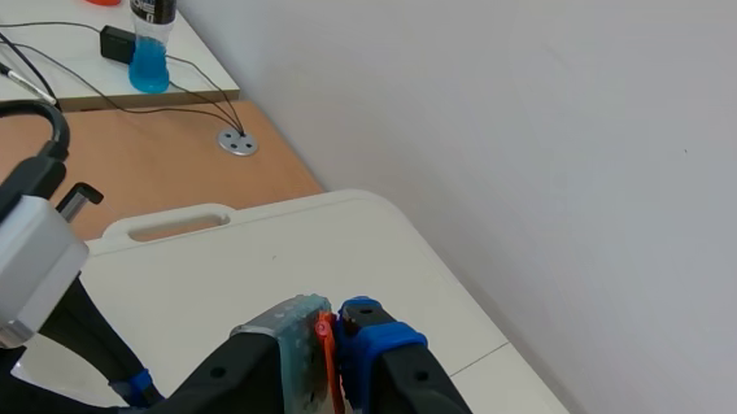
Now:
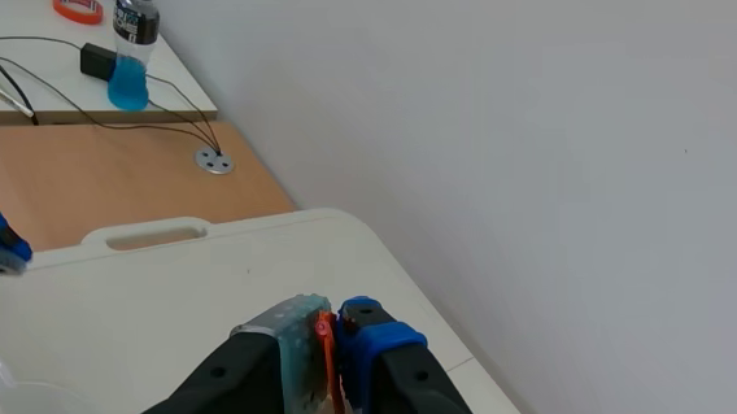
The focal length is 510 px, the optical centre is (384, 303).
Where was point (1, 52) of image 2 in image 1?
[23, 39]
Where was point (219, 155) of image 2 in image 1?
[243, 135]
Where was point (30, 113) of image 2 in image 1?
[53, 101]
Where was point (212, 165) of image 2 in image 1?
[235, 146]
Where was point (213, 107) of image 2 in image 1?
[235, 85]
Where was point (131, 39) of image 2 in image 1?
[149, 19]
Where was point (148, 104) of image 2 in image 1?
[169, 86]
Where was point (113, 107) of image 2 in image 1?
[134, 90]
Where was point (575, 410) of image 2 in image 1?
[616, 395]
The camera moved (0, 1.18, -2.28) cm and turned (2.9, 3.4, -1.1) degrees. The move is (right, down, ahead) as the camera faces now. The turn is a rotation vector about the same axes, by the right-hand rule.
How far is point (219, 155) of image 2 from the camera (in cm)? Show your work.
Same point in image 1: (243, 135)
Lens distortion: small
Corrected for the turn = (243, 135) rotated by (-2.9, -3.4, 1.1) degrees = (215, 157)
Disparity in x = 215 - 219 = -4 px, too small to triangulate
Depth ≈ 96.8 cm
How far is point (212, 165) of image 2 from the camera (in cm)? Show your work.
Same point in image 1: (235, 146)
Lens distortion: small
Corrected for the turn = (235, 146) rotated by (-2.9, -3.4, 1.1) degrees = (207, 168)
Disparity in x = 207 - 212 = -5 px, too small to triangulate
Depth ≈ 94.1 cm
